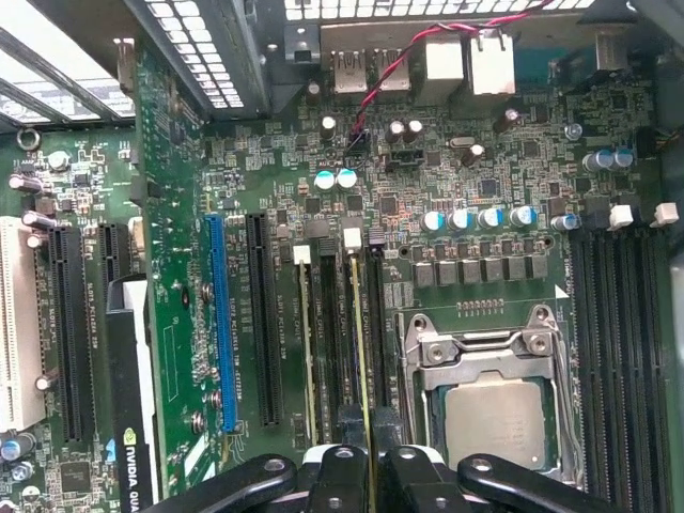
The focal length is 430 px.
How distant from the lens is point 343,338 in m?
0.185

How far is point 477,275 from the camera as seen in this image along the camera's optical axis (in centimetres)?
18.5

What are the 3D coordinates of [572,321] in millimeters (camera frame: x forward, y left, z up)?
(192, -106, -27)

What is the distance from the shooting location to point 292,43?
16.0 cm

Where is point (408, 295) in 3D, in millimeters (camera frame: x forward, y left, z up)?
(189, -30, -15)

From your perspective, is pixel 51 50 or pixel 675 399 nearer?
pixel 51 50

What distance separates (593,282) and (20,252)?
0.248 metres

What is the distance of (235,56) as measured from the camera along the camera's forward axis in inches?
5.22

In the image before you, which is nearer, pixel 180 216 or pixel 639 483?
pixel 180 216

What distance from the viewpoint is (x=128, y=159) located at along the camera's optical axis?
183mm

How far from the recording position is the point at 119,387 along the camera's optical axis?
0.115 m

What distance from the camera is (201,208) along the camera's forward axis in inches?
6.43

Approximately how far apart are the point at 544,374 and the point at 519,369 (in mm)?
11

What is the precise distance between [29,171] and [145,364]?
124 mm

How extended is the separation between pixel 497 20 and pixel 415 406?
0.518ft

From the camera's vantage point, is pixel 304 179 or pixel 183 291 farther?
pixel 304 179

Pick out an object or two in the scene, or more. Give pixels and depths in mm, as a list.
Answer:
- cpu socket [494, 384]: 184 mm

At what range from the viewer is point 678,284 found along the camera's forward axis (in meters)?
0.194
